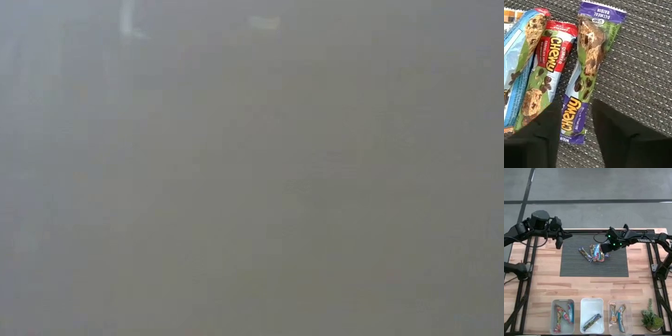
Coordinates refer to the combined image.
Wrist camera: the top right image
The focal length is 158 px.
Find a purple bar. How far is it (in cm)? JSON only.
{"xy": [586, 67], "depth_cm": 13.0}
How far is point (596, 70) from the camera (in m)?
0.13
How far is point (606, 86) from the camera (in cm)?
15.3
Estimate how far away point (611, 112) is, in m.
0.08
